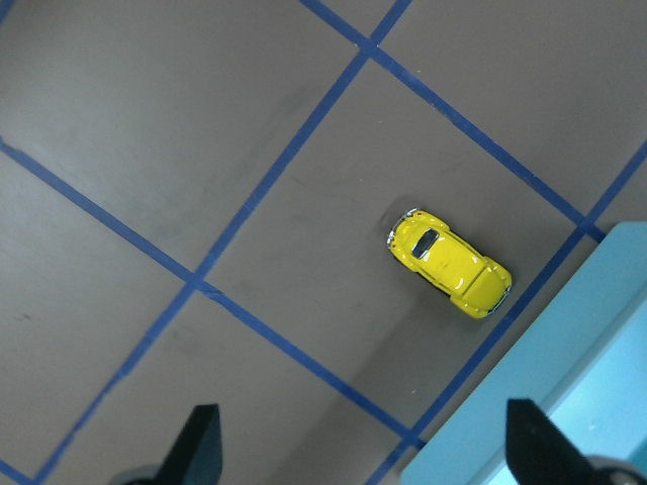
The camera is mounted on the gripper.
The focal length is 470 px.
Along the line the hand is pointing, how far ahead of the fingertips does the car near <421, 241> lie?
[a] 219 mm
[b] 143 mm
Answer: a
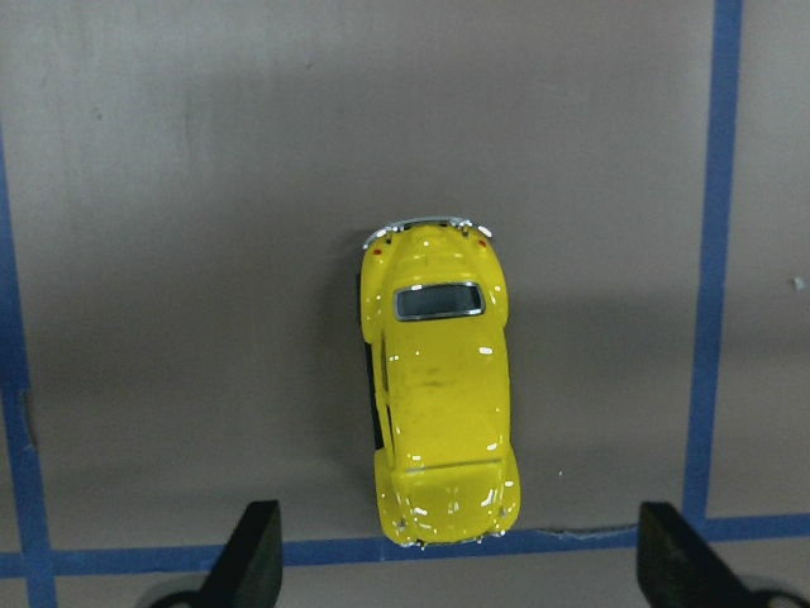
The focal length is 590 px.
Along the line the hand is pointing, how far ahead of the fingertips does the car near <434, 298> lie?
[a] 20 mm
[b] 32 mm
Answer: a
